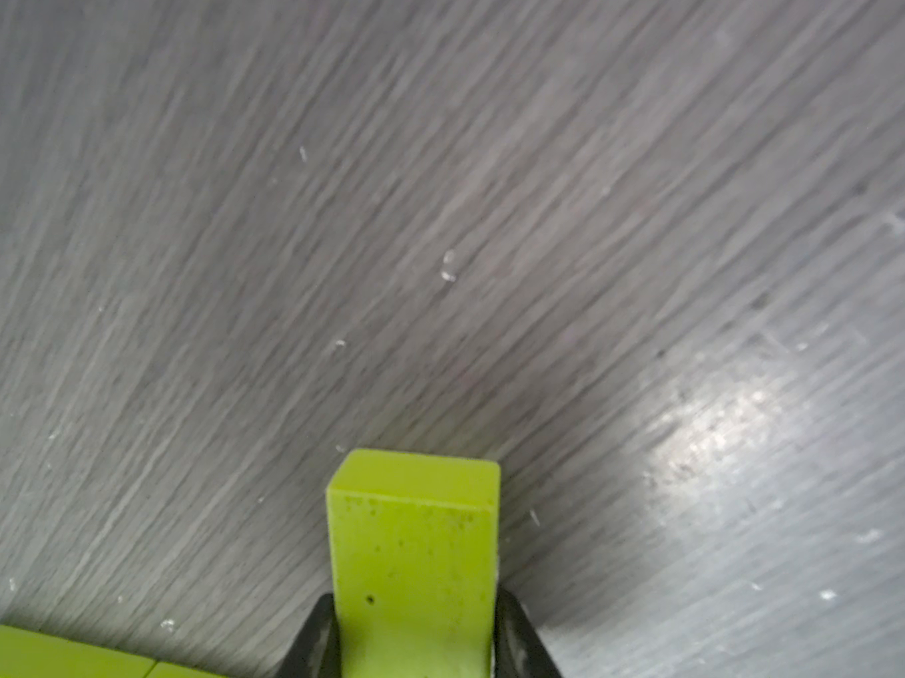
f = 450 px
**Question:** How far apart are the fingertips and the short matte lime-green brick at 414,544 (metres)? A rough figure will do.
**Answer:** Around 0.03 metres to the short matte lime-green brick at 414,544.

